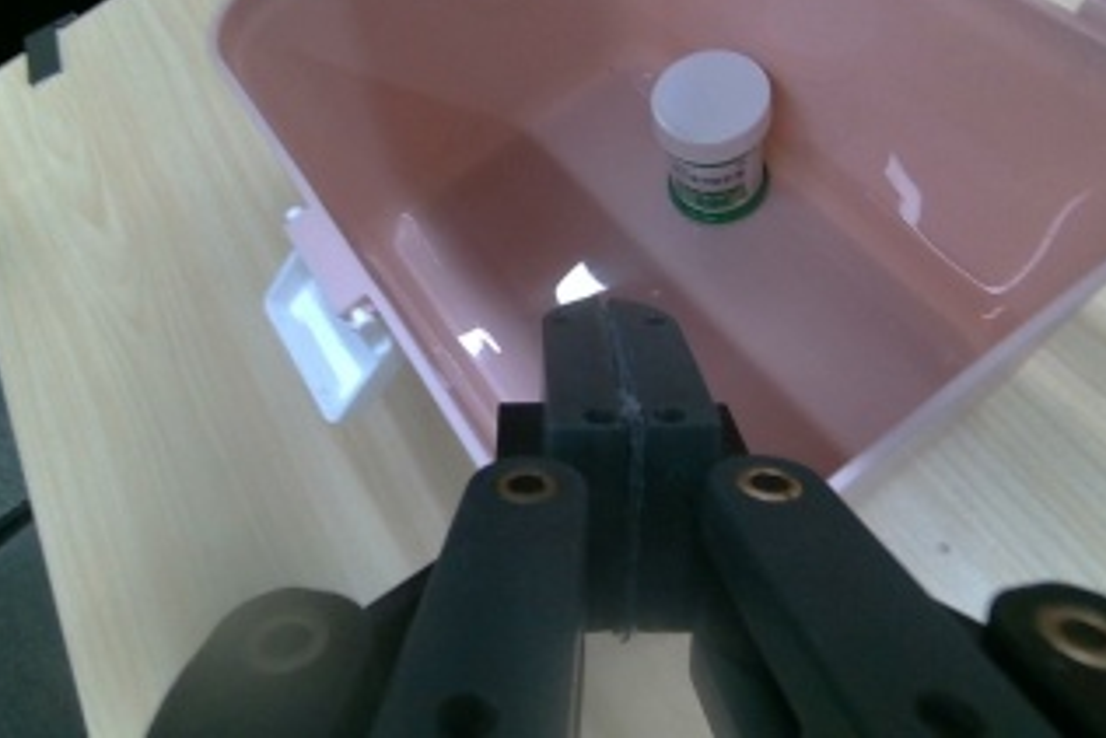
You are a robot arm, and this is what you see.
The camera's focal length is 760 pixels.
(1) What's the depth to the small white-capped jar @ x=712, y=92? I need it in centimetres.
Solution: 25.6 centimetres
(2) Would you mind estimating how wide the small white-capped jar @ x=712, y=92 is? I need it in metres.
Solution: 0.033 metres
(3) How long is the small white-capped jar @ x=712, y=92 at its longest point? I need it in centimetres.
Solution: 6.1 centimetres
